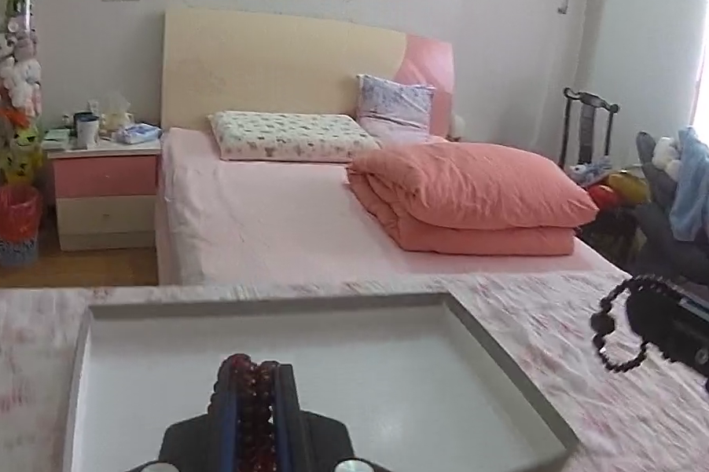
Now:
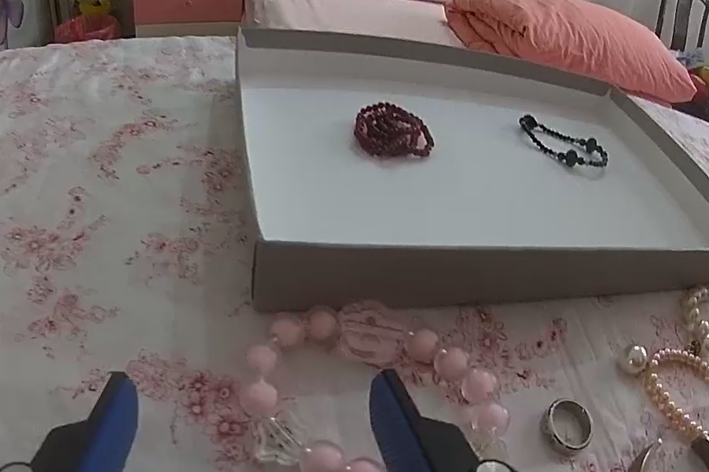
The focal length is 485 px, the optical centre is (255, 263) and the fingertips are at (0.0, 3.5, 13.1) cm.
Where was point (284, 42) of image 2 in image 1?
[129, 313]
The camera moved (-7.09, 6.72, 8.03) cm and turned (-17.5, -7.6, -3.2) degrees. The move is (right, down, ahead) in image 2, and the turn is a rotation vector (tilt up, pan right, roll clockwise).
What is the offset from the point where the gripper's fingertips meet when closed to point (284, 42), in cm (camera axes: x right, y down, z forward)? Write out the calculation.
Same point in image 1: (129, 313)
Lens distortion: too large to triangulate
Depth by eye ≈ 29.9 cm
Right of the camera ≈ 1.9 cm
Down from the camera ≈ -14.8 cm
Offset = (right, down, depth) − fingertips = (1.9, -14.8, 29.9) − (0.0, 3.5, 13.1) = (1.9, -18.3, 16.8) cm
Between the fingers? no
